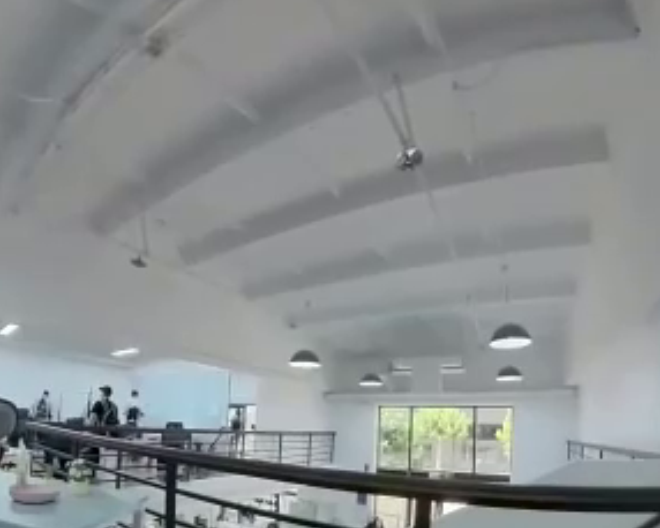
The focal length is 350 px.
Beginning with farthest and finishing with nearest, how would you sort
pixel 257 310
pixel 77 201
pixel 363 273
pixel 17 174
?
pixel 257 310 > pixel 363 273 > pixel 77 201 > pixel 17 174

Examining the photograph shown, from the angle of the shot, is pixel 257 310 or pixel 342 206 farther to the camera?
pixel 257 310

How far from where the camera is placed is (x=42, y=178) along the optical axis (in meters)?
3.094

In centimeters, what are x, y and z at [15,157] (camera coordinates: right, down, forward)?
(-275.0, -117.5, 257.0)

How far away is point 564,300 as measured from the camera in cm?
524.8

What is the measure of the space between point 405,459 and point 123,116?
19.961ft

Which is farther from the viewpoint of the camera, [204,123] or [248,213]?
[248,213]

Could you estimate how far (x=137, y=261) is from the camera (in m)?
3.553

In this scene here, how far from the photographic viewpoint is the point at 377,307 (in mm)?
6110

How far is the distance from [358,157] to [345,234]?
54.27 inches

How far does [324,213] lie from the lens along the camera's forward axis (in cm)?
418.9

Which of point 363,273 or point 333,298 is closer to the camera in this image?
point 363,273

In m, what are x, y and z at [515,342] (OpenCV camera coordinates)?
(2.230, 0.824, 3.910)

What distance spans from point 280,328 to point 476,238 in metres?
3.569

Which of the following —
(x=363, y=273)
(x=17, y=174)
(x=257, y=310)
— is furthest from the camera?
(x=257, y=310)

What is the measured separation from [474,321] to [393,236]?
2402mm

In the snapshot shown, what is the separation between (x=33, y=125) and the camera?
2.348 metres

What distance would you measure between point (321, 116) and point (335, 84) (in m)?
0.275

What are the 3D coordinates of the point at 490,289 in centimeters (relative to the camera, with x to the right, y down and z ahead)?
(263.6, 32.0, 564.3)

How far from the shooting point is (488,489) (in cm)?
89.8

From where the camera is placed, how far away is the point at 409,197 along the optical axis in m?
3.844

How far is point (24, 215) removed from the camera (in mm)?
3505

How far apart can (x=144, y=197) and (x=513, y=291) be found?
540.2 cm
